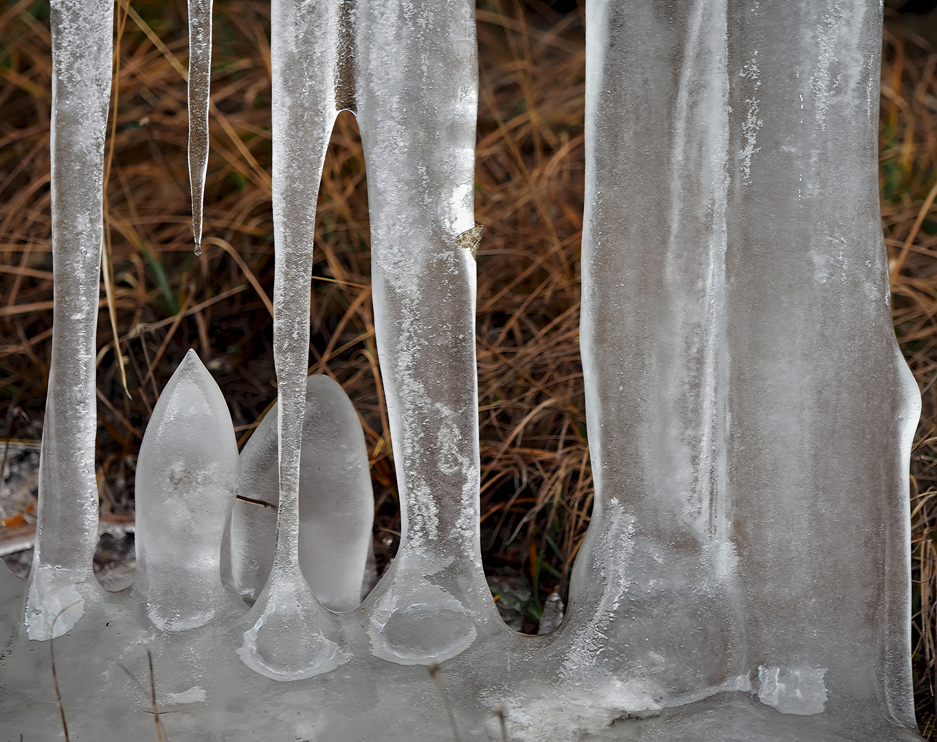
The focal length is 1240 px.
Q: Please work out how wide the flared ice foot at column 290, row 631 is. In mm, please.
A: about 46mm
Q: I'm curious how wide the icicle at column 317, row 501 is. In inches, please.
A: about 2.4in
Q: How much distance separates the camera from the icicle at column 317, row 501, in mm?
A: about 542mm
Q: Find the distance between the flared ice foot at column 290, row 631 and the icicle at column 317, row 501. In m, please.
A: about 0.069m
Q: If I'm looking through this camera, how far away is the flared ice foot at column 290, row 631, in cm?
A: about 49.2cm
